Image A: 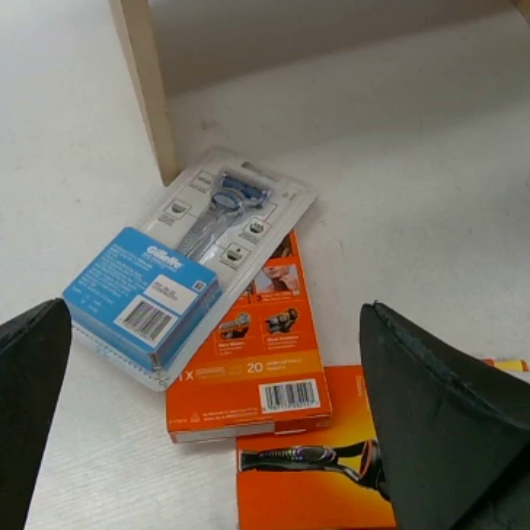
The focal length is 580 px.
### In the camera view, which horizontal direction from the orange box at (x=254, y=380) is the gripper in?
left

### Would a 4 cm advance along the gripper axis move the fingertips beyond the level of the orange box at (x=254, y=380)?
no

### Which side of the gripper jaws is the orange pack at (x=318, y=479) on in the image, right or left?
right

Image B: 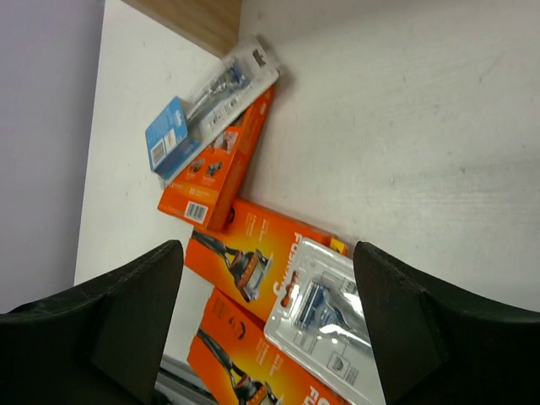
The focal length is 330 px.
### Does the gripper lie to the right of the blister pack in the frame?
no

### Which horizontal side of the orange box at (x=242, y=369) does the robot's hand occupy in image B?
right

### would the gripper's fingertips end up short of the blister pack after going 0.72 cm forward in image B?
yes

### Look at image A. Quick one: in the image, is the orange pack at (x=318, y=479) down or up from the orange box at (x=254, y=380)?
down

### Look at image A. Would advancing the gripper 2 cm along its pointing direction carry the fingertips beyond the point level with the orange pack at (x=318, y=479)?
no

